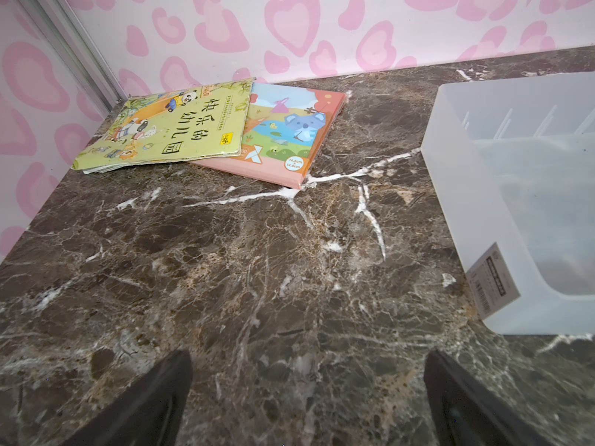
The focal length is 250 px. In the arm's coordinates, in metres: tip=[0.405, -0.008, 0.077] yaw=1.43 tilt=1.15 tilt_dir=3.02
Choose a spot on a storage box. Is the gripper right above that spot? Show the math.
Storage box: pixel (546, 152)
Where the gripper would land: (314, 387)
Error right in the image ≈ 0.213 m
Error up in the image ≈ 0.166 m
Image right, in the arm's axes = (cos(yaw), sin(yaw)) = (cos(1.43), sin(1.43)) = (0.140, 0.990)
Image up, in the arm's axes = (-sin(yaw), cos(yaw)) = (-0.990, 0.140)
Move = error right × image right + error up × image up = 0.213 × (0.140, 0.990) + 0.166 × (-0.990, 0.140) = (-0.135, 0.234) m
New position = tip + move = (0.405, -0.008) + (-0.135, 0.234) = (0.270, 0.226) m
Distance to move = √((-0.135)² + 0.234²) = 0.270 m
Lined up (within 0.02 m)? 0.270 ≥ 0.02, so no
